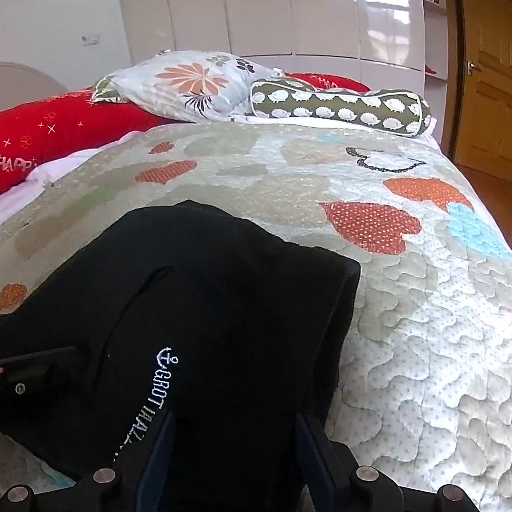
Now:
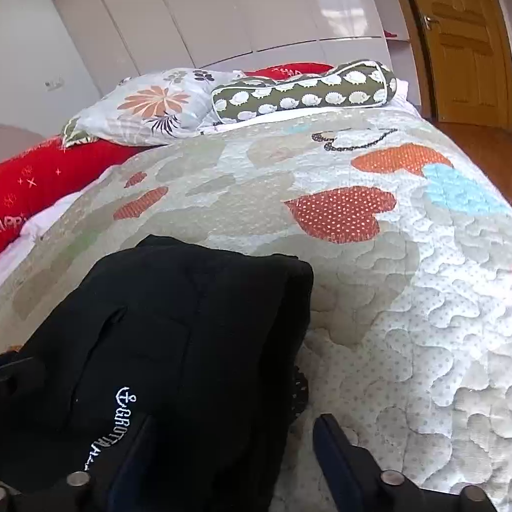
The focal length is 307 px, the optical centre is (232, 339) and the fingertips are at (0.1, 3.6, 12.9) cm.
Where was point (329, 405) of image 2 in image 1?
[358, 390]
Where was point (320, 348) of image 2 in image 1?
[351, 339]
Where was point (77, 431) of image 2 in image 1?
[106, 393]
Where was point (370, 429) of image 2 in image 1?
[392, 415]
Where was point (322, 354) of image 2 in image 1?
[352, 345]
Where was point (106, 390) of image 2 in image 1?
[144, 350]
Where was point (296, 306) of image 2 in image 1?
[345, 300]
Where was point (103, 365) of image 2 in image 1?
[141, 322]
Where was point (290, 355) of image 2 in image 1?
[337, 342]
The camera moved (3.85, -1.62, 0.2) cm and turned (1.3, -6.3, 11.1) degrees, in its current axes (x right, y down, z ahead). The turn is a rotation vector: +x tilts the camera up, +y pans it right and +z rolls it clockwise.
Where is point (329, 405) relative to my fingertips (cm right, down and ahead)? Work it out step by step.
In image 1: (358, 390)
Lens distortion: small
Corrected for the turn = (358, 390) rotated by (-1.3, 6.3, -11.1) degrees = (409, 370)
Parallax in x = 409 − 329 = 80 px
Pixels from centre = 409 − 232 = 177 px
Depth = (focal length × move right − pixels from centre × move ahead) ÷ parallax = (307 × 3.85 − 177 × 0.2) ÷ 80 = (1181.95 − 35.4) ÷ 80 = 1146.55 ÷ 80 = 14.3 cm
Right of the camera ≈ 4.7 cm
Down from the camera ≈ 3.2 cm
Offset = (right, down, depth) − fingertips = (4.7, 3.2, 14.3) − (0.1, 3.6, 12.9) = (4.6, -0.4, 1.4) cm
Between the fingers? maybe
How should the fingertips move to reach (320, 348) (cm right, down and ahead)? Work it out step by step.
In image 1: (351, 339)
Lens distortion: small
Corrected for the turn = (351, 339) rotated by (-1.3, 6.3, -11.1) degrees = (390, 319)
Parallax in x = 390 − 320 = 70 px
Pixels from centre = 390 − 232 = 158 px
Depth = (focal length × move right − pixels from centre × move ahead) ÷ parallax = (307 × 3.85 − 158 × 0.2) ÷ 70 = (1181.95 − 31.6) ÷ 70 = 1150.35 ÷ 70 = 16.4 cm
Right of the camera = (x − centre x) × depth ÷ focal length = (320 − 232) × 16.4 ÷ 307 = 4.7 cm
Down from the camera = (y − centre y) × depth ÷ focal length = (348 − 339) × 16.4 ÷ 307 = 0.5 cm
Offset = (right, down, depth) − fingertips = (4.7, 0.5, 16.4) − (0.1, 3.6, 12.9) = (4.6, -3.1, 3.5) cm
Between the fingers? no
